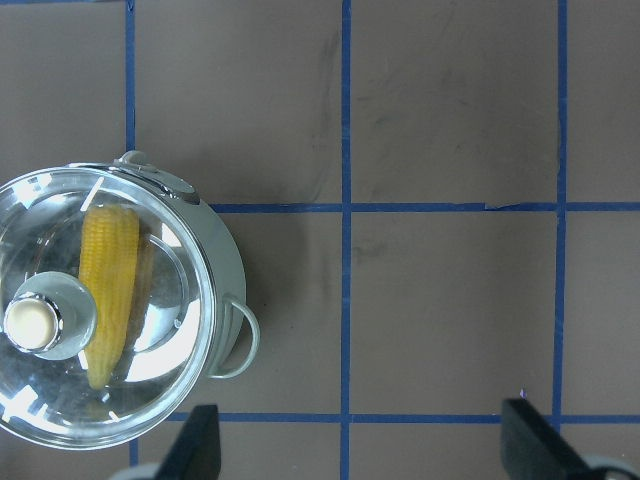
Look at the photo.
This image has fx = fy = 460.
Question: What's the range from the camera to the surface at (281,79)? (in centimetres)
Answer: Maybe 51.2 centimetres.

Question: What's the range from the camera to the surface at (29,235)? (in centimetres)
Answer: Maybe 42.8 centimetres.

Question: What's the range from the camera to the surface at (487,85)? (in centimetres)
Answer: Maybe 50.5 centimetres.

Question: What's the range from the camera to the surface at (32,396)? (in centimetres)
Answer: Maybe 41.5 centimetres.

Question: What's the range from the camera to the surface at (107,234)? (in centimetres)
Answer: Maybe 42.4 centimetres.

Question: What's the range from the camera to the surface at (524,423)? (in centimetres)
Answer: Maybe 12.8 centimetres.

